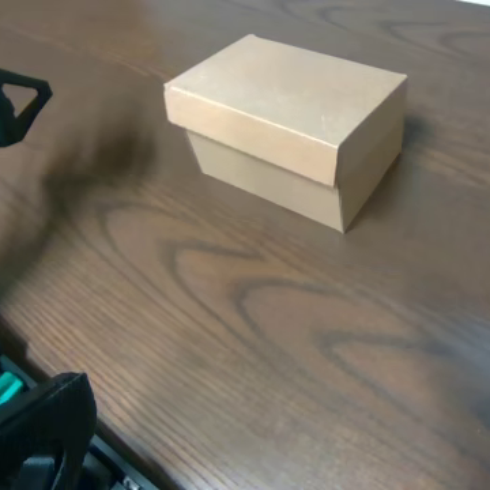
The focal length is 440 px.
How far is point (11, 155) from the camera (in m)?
0.594
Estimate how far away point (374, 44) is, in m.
0.635
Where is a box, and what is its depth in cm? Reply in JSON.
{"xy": [286, 110], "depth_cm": 38.8}
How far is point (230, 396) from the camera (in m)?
0.369
